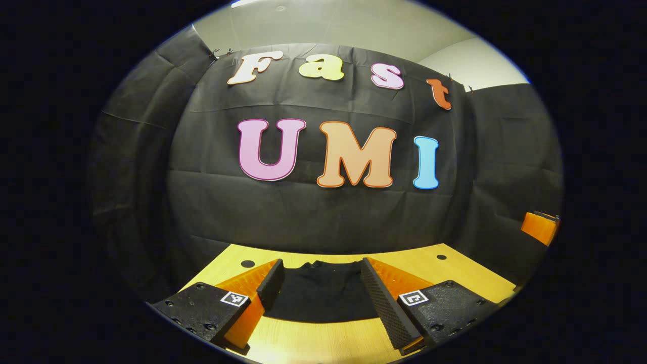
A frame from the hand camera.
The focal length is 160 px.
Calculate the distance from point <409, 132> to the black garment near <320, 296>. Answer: 0.826m
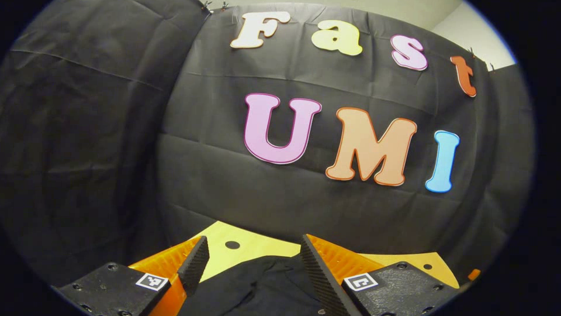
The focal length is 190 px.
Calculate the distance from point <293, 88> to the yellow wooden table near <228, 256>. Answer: 0.732m
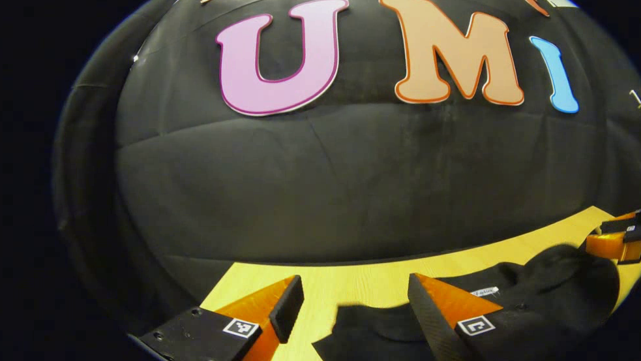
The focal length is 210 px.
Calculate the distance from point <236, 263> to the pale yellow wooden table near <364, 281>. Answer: 0.281m
